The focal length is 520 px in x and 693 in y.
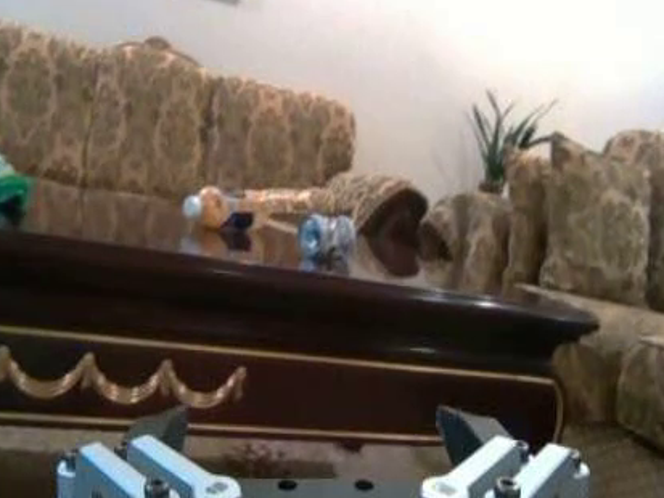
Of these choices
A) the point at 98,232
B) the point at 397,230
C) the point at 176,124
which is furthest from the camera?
the point at 176,124

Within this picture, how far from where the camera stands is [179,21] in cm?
271.5

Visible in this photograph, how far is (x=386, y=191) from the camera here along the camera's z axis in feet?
6.980

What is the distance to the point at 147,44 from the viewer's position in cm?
254.2

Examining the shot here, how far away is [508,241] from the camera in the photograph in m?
1.945

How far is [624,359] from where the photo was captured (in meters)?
1.349

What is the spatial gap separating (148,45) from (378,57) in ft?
4.351

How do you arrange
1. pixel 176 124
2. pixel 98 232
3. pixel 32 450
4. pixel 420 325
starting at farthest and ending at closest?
1. pixel 176 124
2. pixel 32 450
3. pixel 420 325
4. pixel 98 232

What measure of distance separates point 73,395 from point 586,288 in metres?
1.615

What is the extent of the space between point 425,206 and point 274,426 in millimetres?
1472

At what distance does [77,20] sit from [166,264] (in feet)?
7.501

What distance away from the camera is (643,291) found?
190.2 centimetres

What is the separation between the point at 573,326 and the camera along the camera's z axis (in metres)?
0.961

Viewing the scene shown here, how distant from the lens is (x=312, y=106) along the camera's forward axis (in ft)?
8.842

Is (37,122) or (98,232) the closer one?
(98,232)

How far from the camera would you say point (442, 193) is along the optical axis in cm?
325.5

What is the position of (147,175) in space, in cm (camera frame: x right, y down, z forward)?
(-86.8, -25.9, 238.0)

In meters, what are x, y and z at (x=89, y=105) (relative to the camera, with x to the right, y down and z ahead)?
(-1.123, -0.501, 2.319)

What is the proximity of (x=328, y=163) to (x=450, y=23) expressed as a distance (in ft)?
3.817

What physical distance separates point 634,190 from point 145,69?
6.793 ft

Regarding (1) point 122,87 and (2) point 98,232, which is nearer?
(2) point 98,232

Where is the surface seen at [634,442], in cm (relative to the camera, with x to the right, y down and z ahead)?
(72.9, 35.3, 132.3)

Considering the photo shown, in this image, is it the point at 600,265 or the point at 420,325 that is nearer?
the point at 420,325
